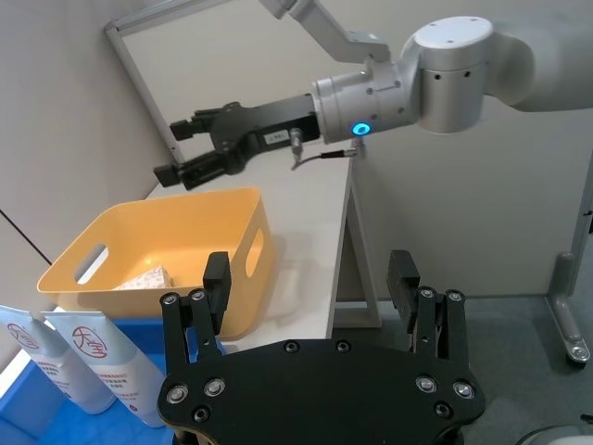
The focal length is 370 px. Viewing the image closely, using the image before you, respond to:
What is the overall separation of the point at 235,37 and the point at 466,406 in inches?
32.03

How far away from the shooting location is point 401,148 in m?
0.886

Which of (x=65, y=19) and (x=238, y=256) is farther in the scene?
(x=65, y=19)

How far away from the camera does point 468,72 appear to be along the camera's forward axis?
11.20 inches

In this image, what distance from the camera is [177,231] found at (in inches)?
23.13

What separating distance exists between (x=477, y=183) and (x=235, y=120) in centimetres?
78.4

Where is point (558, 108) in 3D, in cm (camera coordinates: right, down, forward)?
(24.9, -10.9, 34.1)

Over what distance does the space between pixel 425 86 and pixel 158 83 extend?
2.407 feet

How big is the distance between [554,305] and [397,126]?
1.142 meters

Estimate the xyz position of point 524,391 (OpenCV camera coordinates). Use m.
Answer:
(0.658, 0.485, 1.035)

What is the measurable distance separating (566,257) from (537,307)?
0.307m

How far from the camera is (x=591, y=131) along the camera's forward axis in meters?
0.798

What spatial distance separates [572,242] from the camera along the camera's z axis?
39.49 inches

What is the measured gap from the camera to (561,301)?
3.696 feet

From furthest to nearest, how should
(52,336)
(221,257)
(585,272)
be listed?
(585,272) → (52,336) → (221,257)

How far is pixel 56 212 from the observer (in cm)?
69.9

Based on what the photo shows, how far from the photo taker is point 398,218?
40.38 inches

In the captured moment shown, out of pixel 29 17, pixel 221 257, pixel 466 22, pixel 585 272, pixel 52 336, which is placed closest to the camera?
pixel 221 257

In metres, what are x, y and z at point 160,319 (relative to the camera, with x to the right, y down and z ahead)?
(-0.173, 0.124, 0.465)

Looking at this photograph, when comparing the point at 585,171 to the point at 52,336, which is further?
the point at 585,171

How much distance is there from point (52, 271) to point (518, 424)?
1.154 m

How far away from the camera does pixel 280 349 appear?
0.124 m

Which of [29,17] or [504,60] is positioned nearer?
[504,60]
